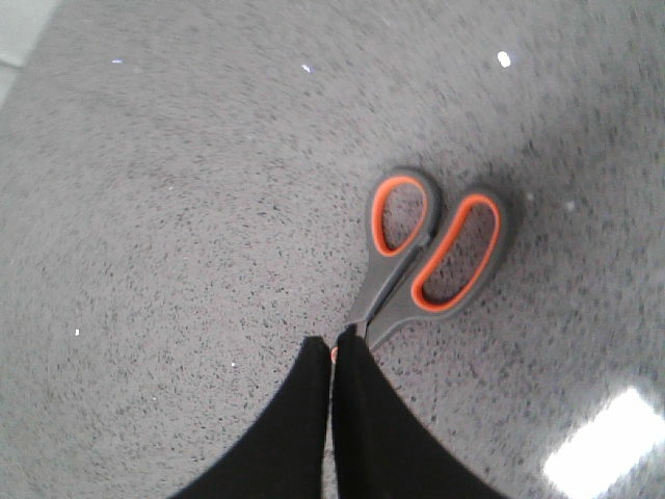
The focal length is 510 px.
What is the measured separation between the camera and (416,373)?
0.883ft

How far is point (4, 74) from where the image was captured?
45.3 cm

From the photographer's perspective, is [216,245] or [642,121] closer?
[642,121]

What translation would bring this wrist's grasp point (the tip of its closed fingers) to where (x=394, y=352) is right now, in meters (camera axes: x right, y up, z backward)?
(0.033, -0.034, -0.160)

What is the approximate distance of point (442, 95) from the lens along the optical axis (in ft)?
0.887

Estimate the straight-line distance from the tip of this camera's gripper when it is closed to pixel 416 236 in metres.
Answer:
0.160

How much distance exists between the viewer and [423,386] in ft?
0.876

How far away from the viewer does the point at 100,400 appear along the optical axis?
0.385m

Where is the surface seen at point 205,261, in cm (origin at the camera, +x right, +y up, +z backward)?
(-8.5, -2.2, -34.2)

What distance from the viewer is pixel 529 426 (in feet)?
0.790

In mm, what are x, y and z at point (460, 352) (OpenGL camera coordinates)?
(64, -62, -258)

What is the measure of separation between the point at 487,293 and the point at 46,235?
359 mm

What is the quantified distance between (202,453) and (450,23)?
0.300m

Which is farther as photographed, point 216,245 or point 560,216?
point 216,245

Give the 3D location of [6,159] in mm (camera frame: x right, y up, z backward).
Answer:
(-290, 62, -460)

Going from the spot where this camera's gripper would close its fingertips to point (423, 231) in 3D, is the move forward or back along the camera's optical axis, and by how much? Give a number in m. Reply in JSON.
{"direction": "forward", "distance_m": 0.149}

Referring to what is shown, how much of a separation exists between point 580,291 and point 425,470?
0.638 ft

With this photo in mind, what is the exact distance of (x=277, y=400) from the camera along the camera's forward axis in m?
0.083

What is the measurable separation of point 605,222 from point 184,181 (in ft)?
0.849

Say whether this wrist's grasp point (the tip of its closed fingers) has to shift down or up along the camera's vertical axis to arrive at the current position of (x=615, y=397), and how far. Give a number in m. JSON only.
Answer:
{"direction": "down", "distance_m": 0.040}

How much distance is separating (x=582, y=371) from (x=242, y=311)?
0.635 ft

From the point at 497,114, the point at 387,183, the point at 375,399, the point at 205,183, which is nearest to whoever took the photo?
the point at 375,399

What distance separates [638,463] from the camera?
0.220m

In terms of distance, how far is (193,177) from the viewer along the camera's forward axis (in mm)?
352

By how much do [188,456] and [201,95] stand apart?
0.795ft

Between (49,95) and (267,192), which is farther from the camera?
(49,95)

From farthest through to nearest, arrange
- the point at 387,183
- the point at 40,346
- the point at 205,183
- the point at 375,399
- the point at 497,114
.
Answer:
the point at 40,346 → the point at 205,183 → the point at 387,183 → the point at 497,114 → the point at 375,399
